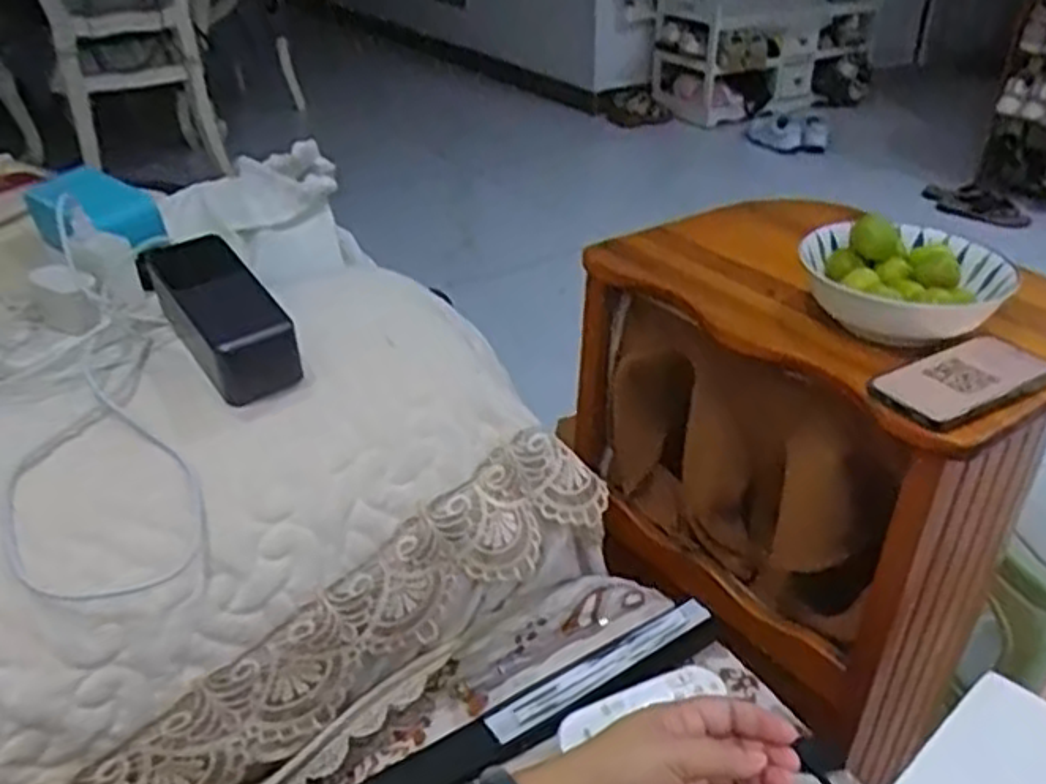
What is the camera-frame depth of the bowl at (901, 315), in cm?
81.8
